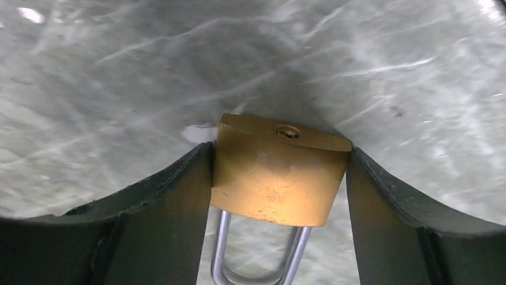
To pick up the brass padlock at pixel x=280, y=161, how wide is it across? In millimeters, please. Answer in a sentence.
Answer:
To fit around the brass padlock at pixel x=280, y=161, the fingers should spread 55 millimeters.
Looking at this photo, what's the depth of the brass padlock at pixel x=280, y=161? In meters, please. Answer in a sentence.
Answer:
From the viewpoint of this photo, the brass padlock at pixel x=280, y=161 is 0.13 meters away.
